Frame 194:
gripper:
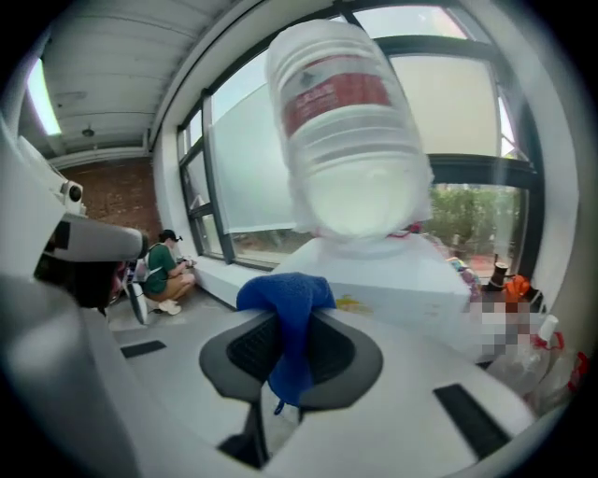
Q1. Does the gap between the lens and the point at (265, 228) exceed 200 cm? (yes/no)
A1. No

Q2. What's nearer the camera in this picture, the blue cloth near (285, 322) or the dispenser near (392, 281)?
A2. blue cloth

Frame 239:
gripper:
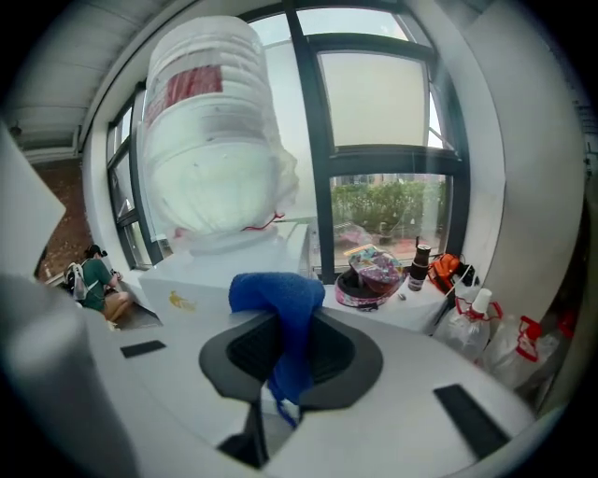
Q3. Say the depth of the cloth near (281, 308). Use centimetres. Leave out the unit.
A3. 9.0

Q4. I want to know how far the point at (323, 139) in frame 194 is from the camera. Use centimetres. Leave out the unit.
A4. 16.9

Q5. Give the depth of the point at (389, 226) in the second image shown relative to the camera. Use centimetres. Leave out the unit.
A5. 89.2

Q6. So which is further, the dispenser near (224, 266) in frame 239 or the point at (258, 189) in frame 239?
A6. point at (258, 189) in frame 239

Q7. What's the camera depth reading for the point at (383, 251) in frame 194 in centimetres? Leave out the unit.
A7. 20.7

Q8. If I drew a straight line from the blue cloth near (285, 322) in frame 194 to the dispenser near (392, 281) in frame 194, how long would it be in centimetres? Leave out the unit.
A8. 14.1

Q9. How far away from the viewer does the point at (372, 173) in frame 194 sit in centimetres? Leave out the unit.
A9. 15.7

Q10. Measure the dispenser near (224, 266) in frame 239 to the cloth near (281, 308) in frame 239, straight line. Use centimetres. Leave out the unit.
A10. 11.1

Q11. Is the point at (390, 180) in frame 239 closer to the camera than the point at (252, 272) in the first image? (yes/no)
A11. Yes

